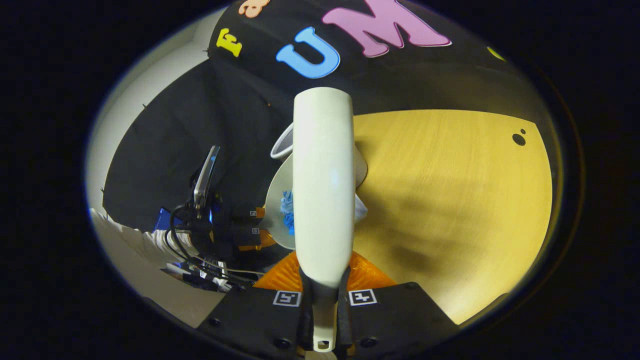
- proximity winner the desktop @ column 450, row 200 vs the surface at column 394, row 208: the desktop @ column 450, row 200
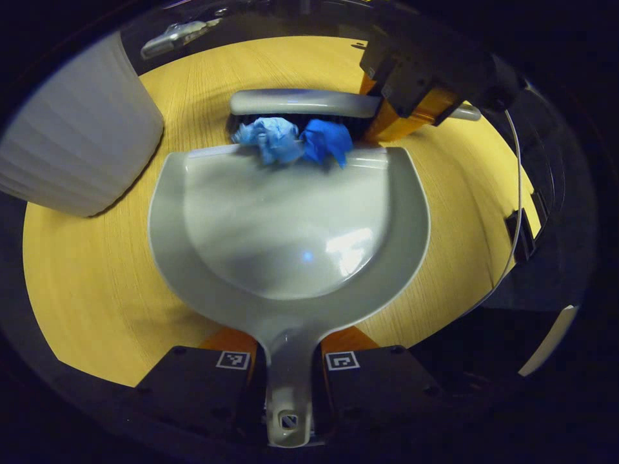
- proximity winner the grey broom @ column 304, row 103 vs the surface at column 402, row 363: the surface at column 402, row 363
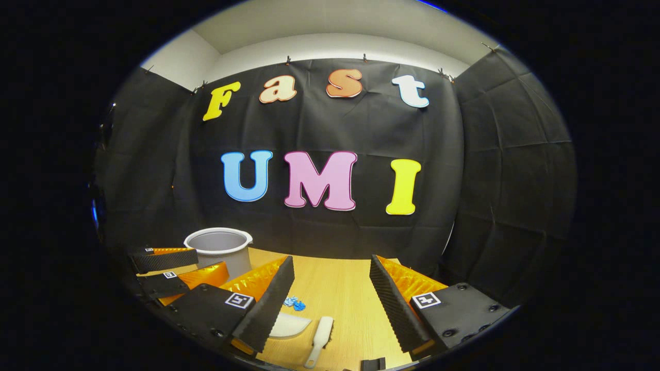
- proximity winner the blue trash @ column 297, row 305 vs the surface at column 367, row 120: the blue trash @ column 297, row 305
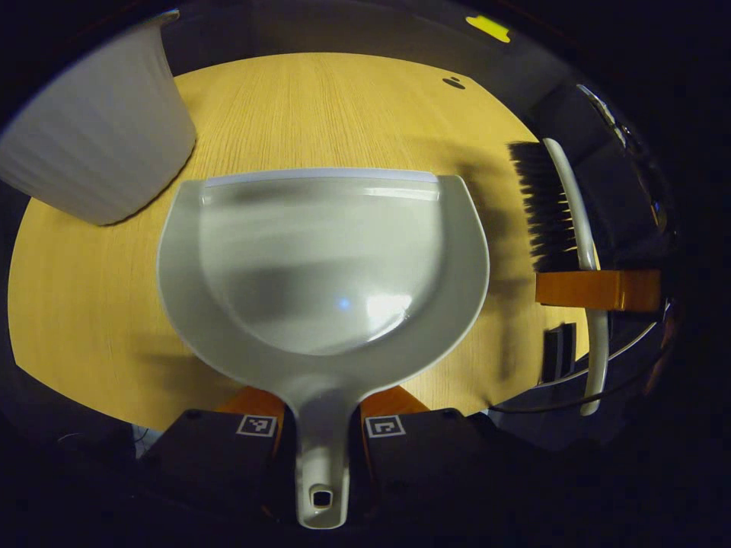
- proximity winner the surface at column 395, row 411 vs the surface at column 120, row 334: the surface at column 395, row 411
